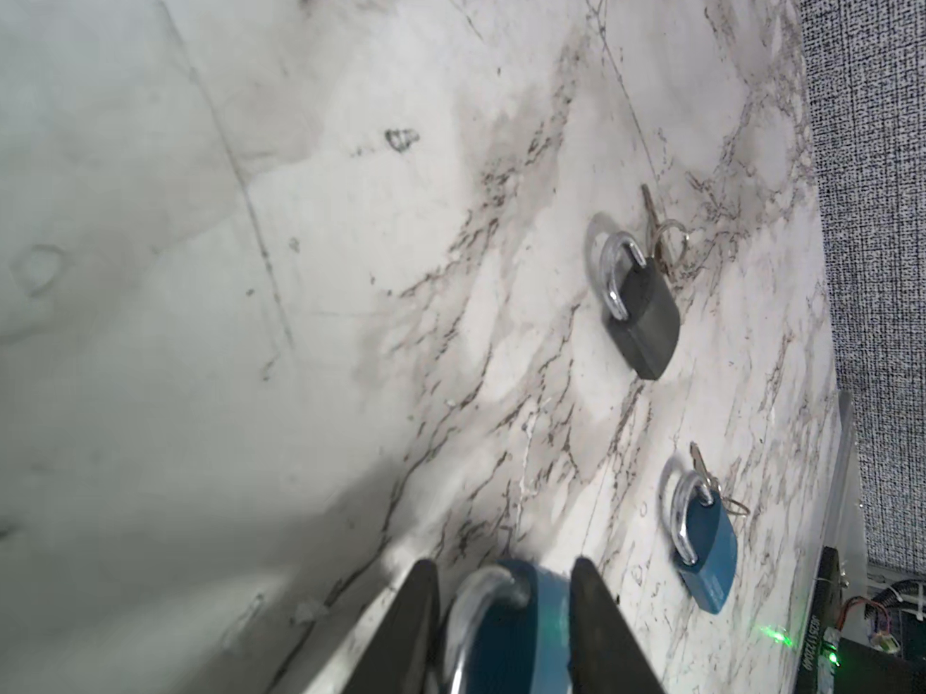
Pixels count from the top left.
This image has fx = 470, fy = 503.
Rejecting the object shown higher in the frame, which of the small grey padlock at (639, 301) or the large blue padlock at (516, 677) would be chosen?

The large blue padlock.

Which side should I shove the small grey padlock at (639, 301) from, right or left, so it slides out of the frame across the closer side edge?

Left.

